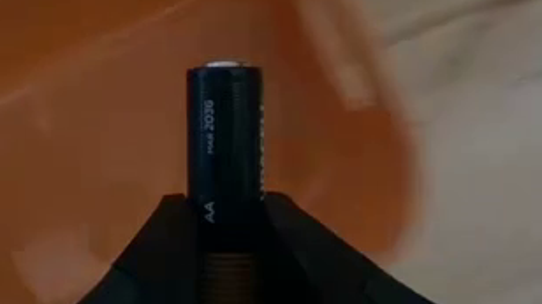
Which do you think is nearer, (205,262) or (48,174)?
(205,262)

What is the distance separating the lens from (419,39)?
0.648 ft

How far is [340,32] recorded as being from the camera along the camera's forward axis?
145 millimetres

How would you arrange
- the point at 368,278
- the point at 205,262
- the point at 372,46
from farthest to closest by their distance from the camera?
the point at 372,46
the point at 205,262
the point at 368,278

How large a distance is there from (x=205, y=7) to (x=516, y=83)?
10.4 cm

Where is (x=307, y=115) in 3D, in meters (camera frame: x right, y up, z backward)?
(0.011, 0.012, -0.189)

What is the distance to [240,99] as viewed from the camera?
9.6 cm

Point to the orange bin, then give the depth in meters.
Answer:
[41, 169], 0.188 meters

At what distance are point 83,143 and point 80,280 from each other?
4.7cm

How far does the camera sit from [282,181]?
0.191m

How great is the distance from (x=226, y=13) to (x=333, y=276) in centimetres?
13.3

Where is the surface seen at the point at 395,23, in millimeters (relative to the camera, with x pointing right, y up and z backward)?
(40, 43, -197)

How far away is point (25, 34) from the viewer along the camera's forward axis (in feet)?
0.541

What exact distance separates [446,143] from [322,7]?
75 mm

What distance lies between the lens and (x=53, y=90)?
0.616 ft

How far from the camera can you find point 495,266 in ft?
0.652

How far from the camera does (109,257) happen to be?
190mm

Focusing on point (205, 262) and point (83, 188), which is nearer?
point (205, 262)
